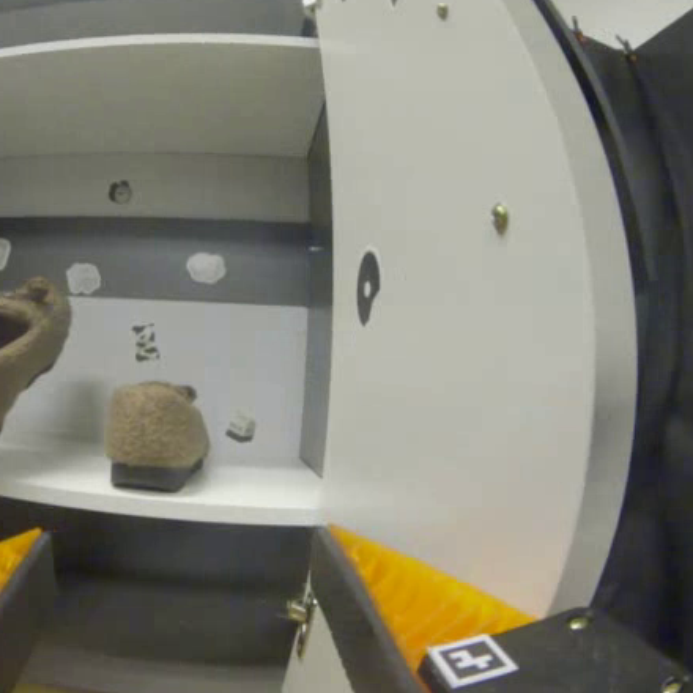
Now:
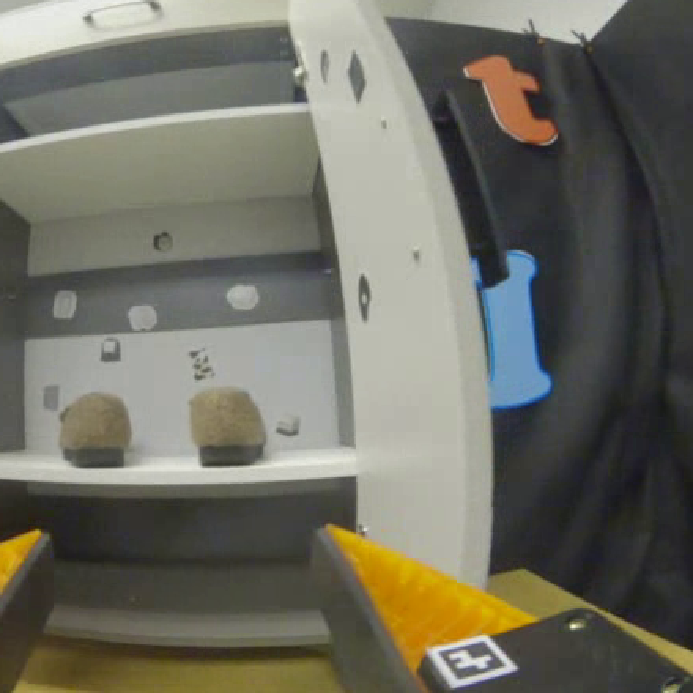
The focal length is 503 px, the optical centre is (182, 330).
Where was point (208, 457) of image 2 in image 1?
[121, 477]
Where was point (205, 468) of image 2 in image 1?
[117, 491]
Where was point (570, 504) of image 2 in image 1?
hidden
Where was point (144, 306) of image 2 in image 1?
[87, 265]
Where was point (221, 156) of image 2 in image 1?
[200, 93]
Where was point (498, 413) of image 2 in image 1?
hidden
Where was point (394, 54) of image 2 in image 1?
out of view
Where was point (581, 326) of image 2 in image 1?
hidden
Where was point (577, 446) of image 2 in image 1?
hidden
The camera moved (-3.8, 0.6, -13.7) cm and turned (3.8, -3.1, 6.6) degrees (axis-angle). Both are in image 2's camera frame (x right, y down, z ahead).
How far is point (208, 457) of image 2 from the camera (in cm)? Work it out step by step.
In image 1: (121, 477)
Lens distortion: too large to triangulate
Depth by eye: about 49.1 cm
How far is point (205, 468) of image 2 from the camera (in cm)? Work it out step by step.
In image 1: (117, 491)
Lens distortion: too large to triangulate
Depth by eye: about 48.9 cm
